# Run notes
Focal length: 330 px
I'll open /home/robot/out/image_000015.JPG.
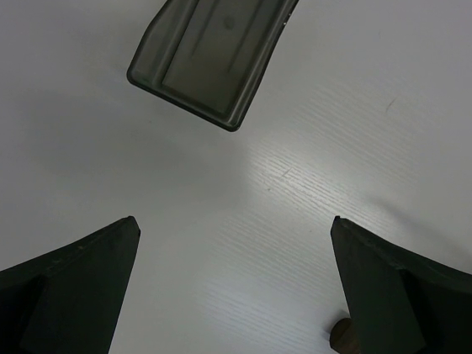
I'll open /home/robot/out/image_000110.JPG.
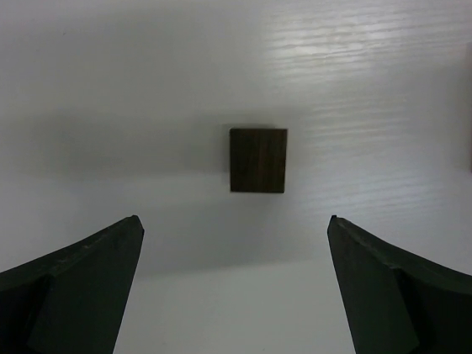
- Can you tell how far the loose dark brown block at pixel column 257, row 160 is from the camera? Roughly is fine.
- 0.17 m
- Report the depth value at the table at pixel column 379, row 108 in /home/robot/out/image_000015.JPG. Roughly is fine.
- 0.29 m
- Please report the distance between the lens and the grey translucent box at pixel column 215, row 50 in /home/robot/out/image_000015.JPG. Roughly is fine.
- 0.27 m
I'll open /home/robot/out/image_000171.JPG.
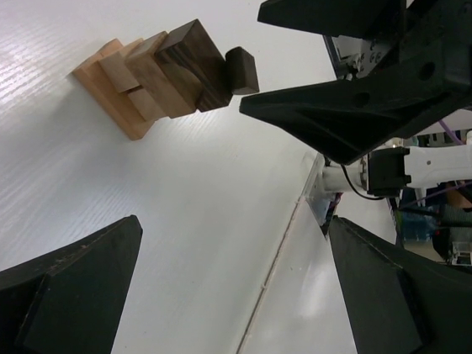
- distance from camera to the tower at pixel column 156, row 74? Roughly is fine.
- 0.25 m
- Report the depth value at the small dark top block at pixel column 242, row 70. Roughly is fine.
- 0.25 m
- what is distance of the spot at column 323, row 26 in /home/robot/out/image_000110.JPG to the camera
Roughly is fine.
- 0.16 m
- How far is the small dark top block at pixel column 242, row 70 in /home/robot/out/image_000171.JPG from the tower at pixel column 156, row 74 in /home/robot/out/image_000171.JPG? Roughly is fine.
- 0.06 m
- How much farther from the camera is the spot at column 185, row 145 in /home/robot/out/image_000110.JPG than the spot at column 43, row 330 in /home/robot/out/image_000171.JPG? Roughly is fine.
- 0.10 m
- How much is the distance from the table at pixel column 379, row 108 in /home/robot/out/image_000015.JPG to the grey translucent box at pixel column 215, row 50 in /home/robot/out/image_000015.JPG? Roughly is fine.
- 0.15 m
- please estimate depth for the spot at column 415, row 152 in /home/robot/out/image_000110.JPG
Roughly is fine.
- 0.18 m
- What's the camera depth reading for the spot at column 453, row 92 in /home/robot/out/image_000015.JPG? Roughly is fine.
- 0.29 m
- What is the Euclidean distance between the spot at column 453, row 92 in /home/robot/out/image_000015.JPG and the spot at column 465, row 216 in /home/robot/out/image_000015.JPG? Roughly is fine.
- 0.12 m
